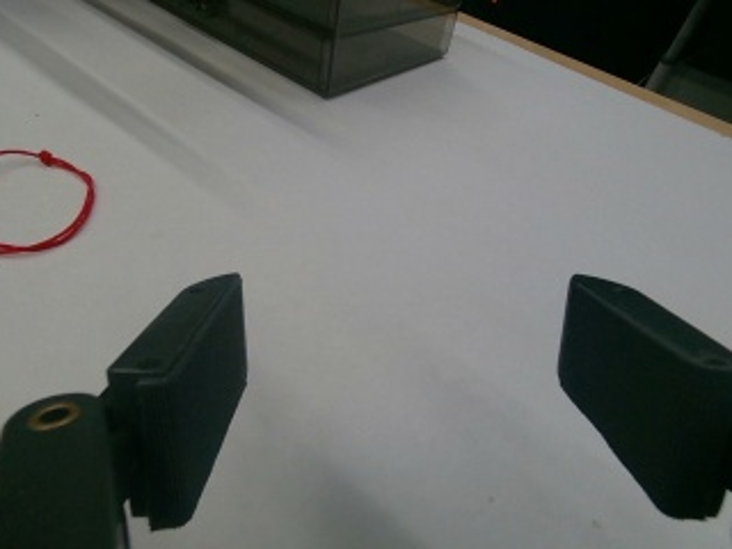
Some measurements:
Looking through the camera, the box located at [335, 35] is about 26.7 cm away.
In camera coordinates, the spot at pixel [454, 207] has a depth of 23.4 cm.
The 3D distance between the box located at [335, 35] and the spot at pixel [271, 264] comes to 15.1 cm.
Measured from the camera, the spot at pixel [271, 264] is 18.6 cm away.
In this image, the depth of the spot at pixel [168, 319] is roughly 8.0 cm.
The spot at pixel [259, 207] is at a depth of 20.9 cm.
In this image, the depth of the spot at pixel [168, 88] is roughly 27.1 cm.
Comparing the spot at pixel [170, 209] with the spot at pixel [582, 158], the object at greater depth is the spot at pixel [582, 158].
